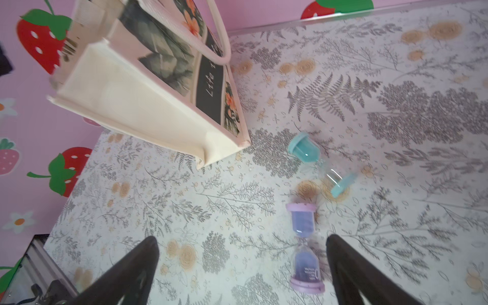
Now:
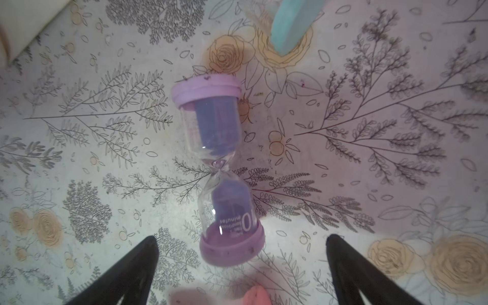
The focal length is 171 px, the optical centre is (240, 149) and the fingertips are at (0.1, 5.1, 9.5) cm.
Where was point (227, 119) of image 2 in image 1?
[309, 221]
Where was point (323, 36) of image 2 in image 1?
[354, 191]
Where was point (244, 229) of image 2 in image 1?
[315, 277]
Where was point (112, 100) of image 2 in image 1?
[246, 195]
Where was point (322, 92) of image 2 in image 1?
[355, 217]
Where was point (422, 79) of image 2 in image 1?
[406, 222]
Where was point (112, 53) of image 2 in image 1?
[251, 175]
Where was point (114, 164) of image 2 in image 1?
[238, 228]
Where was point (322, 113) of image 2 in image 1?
[356, 227]
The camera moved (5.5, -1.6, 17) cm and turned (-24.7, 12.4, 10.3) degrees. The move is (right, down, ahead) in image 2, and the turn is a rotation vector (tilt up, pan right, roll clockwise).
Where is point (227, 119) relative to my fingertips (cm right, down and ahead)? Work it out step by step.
Same point in image 1: (309, 221)
Lens distortion: small
Without the rotation = (309, 221) rotated by (24.7, -12.4, -10.3) degrees = (270, 133)
Disparity in x = 270 − 227 = 43 px
Pixels from centre = 270 − 240 = 30 px
Depth = (focal length × move right − pixels from centre × move ahead) ÷ disparity = (171 × 5.5 − 30 × 17) ÷ 43 = (940.5 − 510) ÷ 43 = 430.5 ÷ 43 = 10.0 cm
Right of the camera = (x − centre x) × depth ÷ focal length = (227 − 240) × 10.0 ÷ 171 = -0.8 cm
Down from the camera = (y − centre y) × depth ÷ focal length = (119 − 149) × 10.0 ÷ 171 = -1.8 cm
Offset = (right, down, depth) − fingertips = (-0.8, -1.8, 10.0) − (0.1, 5.1, 9.5) = (-0.9, -6.9, 0.5) cm
Between the fingers? no
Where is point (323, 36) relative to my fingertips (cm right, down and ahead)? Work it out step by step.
Same point in image 1: (354, 191)
Lens distortion: small, but non-square pixels can throw off triangulation
Depth ≈ 11.4 cm
Right of the camera ≈ 5.5 cm
Down from the camera ≈ -7.0 cm
Offset = (right, down, depth) − fingertips = (5.5, -7.0, 11.4) − (0.1, 5.1, 9.5) = (5.4, -12.1, 1.9) cm
Between the fingers? no
